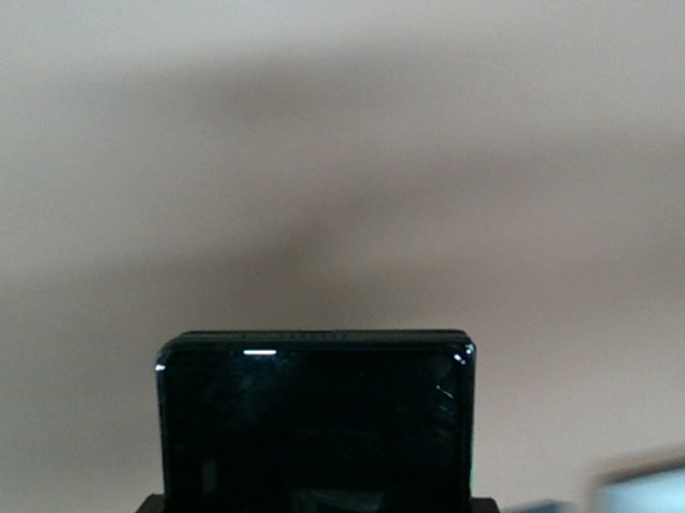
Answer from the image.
What's the 3D distance the spot at (71, 100) to the long black phone seen at (316, 495), in centimetres?
Roughly 22.8cm

Give me the range from the camera to the long black phone seen at (316, 495). (Unit: centimetres)
Roughly 13.3cm

Which one is closer up, the spot at (201, 437) or the spot at (449, 199)?
The spot at (201, 437)

Checking: how far is the spot at (442, 45) from my camera right now, in centimetres?
Roughly 29.4cm

What's the distance to the spot at (71, 100) from the camera position, in centimetres?
Roughly 28.1cm

Looking at this photo, what's the depth of the spot at (590, 198), in centimetres?
Roughly 33.6cm

Straight-line distance, the spot at (578, 74) to the spot at (590, 198), in centimetres?
Roughly 7.0cm

